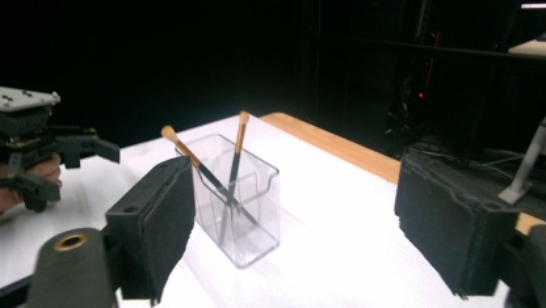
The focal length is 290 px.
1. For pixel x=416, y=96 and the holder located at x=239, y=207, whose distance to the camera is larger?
pixel x=416, y=96
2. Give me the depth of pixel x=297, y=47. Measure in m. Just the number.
1.53
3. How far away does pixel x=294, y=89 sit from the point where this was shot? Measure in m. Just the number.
1.63
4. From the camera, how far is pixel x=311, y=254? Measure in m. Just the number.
0.32
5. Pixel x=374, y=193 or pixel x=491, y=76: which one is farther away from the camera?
pixel x=491, y=76
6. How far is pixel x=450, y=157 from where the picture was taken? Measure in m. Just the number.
1.83
